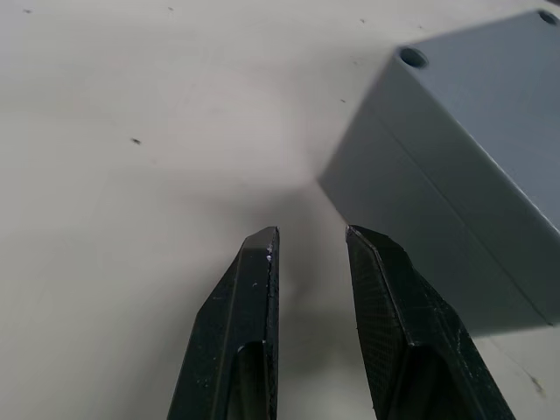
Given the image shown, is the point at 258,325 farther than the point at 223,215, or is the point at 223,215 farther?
the point at 223,215

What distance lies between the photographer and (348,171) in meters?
0.109

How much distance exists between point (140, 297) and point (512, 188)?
95 mm

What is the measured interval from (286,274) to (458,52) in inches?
3.00

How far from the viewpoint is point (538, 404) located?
0.104 m

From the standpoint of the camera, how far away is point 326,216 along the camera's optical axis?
0.400ft

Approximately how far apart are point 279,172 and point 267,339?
0.250 feet

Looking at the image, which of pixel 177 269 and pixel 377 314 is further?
pixel 177 269

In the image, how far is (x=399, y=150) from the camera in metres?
0.089

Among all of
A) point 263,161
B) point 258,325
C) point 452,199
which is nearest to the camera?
point 258,325

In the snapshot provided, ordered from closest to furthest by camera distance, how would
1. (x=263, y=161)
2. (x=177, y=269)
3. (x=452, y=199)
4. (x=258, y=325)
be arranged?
(x=258, y=325), (x=452, y=199), (x=177, y=269), (x=263, y=161)

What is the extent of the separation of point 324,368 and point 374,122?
0.214 feet

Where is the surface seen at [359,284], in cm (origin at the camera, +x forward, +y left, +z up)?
(8.6, -1.9, -1.9)

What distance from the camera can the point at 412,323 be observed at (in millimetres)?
60

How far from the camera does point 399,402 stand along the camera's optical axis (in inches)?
2.50

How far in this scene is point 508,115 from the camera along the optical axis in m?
0.079

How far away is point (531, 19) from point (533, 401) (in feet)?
0.389

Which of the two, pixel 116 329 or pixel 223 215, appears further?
pixel 223 215

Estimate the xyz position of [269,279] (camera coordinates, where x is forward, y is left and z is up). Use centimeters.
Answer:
(6.9, 0.2, -1.4)

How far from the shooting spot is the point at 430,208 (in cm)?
8.7

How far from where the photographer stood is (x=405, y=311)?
62mm

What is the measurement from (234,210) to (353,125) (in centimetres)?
4.7

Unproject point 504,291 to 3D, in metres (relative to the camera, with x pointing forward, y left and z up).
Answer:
(0.078, -0.051, -0.019)
